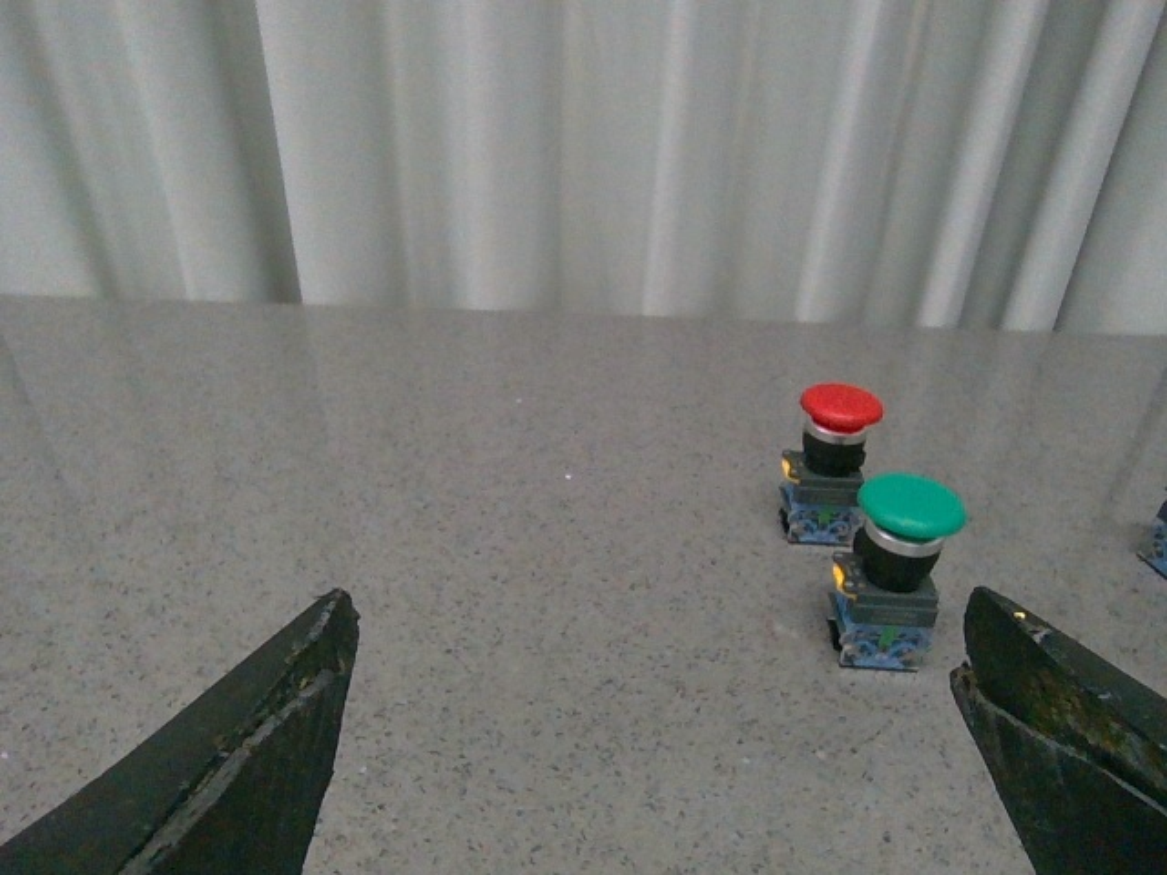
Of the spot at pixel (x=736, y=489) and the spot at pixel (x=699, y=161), the spot at pixel (x=699, y=161) is higher.
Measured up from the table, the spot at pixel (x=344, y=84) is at 0.192 m.
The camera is 0.221 m above the table.
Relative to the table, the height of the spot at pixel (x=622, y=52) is 0.220 m.
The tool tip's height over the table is 0.153 m.
